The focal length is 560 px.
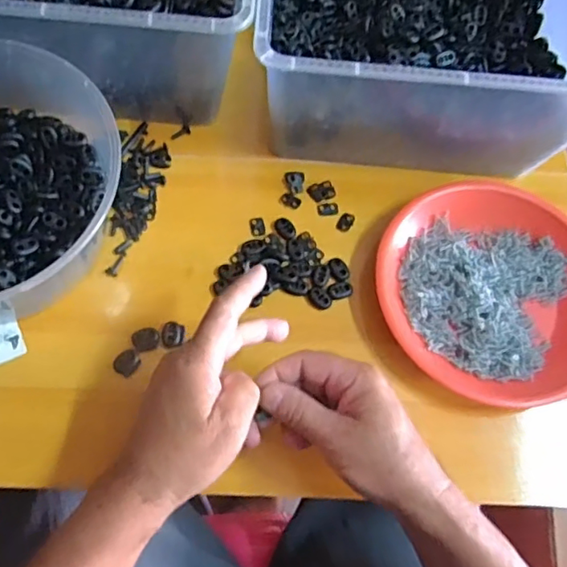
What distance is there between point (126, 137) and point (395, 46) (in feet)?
0.865

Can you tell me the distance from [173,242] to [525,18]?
0.416m

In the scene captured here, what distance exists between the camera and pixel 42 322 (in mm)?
440

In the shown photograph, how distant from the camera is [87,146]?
0.458m

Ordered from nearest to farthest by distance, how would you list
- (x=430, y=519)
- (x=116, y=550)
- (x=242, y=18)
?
1. (x=116, y=550)
2. (x=430, y=519)
3. (x=242, y=18)

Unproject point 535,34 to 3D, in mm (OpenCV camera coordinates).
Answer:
(240, -242, 577)

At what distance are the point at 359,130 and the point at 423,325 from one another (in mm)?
179

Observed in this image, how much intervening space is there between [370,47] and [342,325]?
26.2 centimetres

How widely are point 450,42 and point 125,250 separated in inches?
14.53

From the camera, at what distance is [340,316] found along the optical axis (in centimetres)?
48.2

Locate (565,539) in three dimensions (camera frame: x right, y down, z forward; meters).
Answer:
(0.335, 0.310, 0.709)

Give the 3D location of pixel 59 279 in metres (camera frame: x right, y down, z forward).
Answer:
(-0.188, -0.003, 0.446)

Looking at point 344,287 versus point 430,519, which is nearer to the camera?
point 430,519

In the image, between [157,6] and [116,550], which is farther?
[157,6]

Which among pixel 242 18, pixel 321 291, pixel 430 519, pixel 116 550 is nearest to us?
pixel 116 550

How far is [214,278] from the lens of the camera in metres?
0.478

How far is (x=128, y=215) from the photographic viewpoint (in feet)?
1.582

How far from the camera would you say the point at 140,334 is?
0.448m

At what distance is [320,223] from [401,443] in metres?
0.222

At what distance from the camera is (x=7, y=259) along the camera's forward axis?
0.423m

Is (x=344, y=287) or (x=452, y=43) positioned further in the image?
(x=452, y=43)

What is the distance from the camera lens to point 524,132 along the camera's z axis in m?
0.498

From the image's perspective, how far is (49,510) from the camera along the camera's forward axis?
0.435 meters
